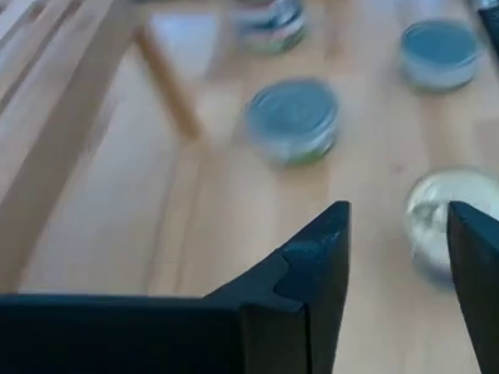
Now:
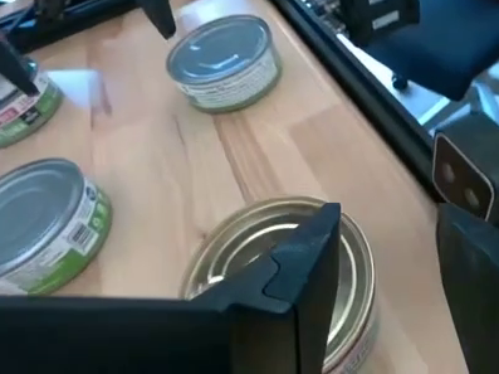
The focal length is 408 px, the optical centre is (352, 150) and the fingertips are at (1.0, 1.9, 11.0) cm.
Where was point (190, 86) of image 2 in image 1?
[413, 64]
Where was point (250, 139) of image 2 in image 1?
[443, 119]
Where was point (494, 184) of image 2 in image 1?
out of view
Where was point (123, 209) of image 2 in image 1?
[346, 131]
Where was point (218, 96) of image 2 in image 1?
[428, 77]
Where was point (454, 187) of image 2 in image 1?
out of view
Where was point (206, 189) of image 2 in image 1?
[404, 141]
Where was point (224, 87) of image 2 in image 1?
[434, 73]
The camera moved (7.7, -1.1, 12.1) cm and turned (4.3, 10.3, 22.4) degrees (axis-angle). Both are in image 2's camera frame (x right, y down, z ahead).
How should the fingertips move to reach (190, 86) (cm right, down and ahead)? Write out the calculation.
Match in image 1: (413, 64)
Lens distortion: small
Corrected for the turn = (413, 64) rotated by (-4.3, -10.3, -22.4) degrees = (310, 93)
Parallax in x = 310 − 190 = 120 px
Pixels from centre = 310 − 352 = -42 px
Depth = (focal length × move right − pixels from centre × move ahead) / parallax = (408 × 7.7 − (-42) × 12.1) / 120 = (3141.6 − (-508.2)) / 120 = 3649.8 / 120 = 30.4 cm
Right of the camera = (x − centre x) × depth / focal length = (190 − 352) × 30.4 / 408 = -12.1 cm
Down from the camera = (y − centre y) × depth / focal length = (86 − 150) × 30.4 / 408 = -4.8 cm
Offset = (right, down, depth) − fingertips = (-12.1, -4.8, 30.4) − (1.0, 1.9, 11.0) = (-13.1, -6.7, 19.4) cm
Between the fingers? no
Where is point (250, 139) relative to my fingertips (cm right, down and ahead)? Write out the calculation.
Match in image 1: (443, 119)
Lens distortion: small
Corrected for the turn = (443, 119) rotated by (-4.3, -10.3, -22.4) degrees = (357, 132)
Parallax in x = 357 − 250 = 107 px
Pixels from centre = 357 − 352 = 5 px
Depth = (focal length × move right − pixels from centre × move ahead) / parallax = (408 × 7.7 − 5 × 12.1) / 107 = (3141.6 − 60.5) / 107 = 3081.1 / 107 = 28.8 cm
Right of the camera = (x − centre x) × depth / focal length = (250 − 352) × 28.8 / 408 = -7.2 cm
Down from the camera = (y − centre y) × depth / focal length = (139 − 150) × 28.8 / 408 = -0.8 cm
Offset = (right, down, depth) − fingertips = (-7.2, -0.8, 28.8) − (1.0, 1.9, 11.0) = (-8.2, -2.7, 17.8) cm
Between the fingers? no
